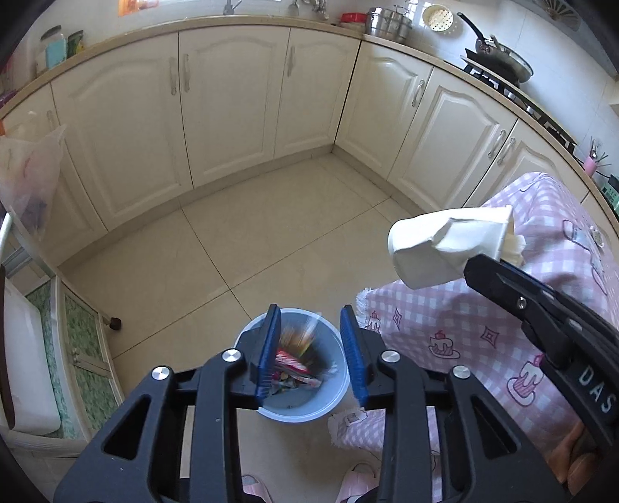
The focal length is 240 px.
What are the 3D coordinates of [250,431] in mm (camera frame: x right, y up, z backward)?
(-169, -510, -525)

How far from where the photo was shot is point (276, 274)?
2.795ft

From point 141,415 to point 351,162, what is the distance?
143.8 centimetres

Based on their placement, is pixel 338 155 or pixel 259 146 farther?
pixel 338 155

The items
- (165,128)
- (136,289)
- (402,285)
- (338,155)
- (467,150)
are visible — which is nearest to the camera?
(402,285)

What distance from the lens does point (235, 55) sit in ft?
1.93

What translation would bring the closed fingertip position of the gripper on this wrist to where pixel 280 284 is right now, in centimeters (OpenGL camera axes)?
(-10.2, -7.6, -70.3)

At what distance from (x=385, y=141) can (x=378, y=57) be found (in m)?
0.46

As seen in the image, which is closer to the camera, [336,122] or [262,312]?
[262,312]

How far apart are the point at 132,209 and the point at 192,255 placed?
0.34 metres

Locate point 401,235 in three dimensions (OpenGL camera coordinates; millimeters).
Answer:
(58, 11, -145)

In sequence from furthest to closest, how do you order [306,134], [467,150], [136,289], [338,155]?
[338,155] → [306,134] → [467,150] → [136,289]

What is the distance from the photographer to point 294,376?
572 millimetres

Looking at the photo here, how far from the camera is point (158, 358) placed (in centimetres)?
58.9

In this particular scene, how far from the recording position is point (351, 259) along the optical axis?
0.95 meters

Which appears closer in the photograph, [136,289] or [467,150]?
[136,289]

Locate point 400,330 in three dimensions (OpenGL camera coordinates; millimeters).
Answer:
(133, -114, -319)

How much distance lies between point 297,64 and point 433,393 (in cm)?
109.7

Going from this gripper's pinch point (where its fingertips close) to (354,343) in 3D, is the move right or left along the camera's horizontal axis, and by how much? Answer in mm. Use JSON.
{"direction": "right", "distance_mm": 18}

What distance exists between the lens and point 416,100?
82.8 centimetres

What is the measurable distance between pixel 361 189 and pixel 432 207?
15.48 inches

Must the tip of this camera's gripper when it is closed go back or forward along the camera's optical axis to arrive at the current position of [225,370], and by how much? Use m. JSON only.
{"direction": "back", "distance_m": 0.063}

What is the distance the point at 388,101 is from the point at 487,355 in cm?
113.4

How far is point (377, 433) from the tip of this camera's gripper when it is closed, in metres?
0.33

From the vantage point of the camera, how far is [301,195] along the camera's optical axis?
3.698ft

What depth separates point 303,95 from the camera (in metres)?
0.93

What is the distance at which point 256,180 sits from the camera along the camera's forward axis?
113.9cm
